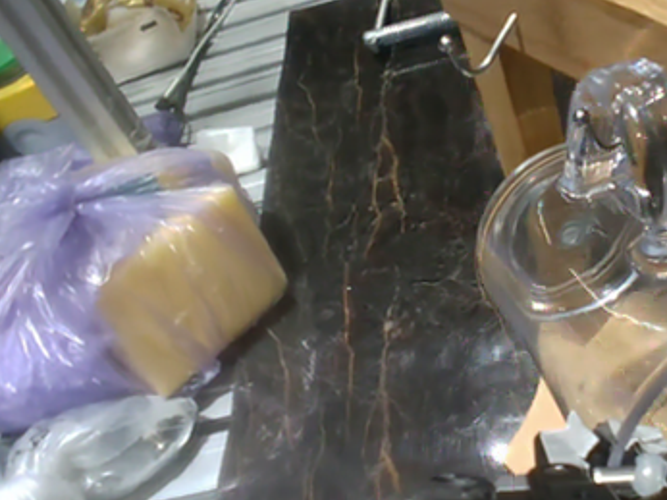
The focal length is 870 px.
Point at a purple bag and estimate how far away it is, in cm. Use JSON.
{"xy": [24, 242], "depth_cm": 43.2}
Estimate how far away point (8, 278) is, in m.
0.44
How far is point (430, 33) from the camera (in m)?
0.64
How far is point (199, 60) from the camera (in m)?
0.70
